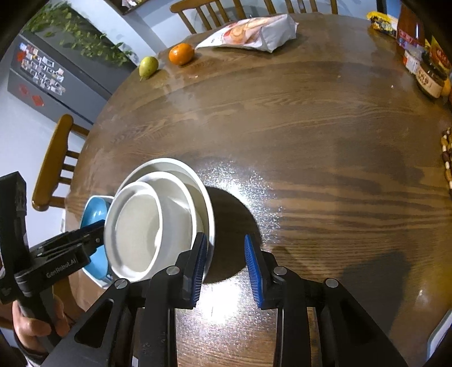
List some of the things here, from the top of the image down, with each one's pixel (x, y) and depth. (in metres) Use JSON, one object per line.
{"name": "orange fruit", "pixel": [181, 54], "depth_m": 0.291}
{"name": "green pear", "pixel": [149, 65], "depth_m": 0.347}
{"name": "blue bowl", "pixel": [96, 208], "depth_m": 0.260}

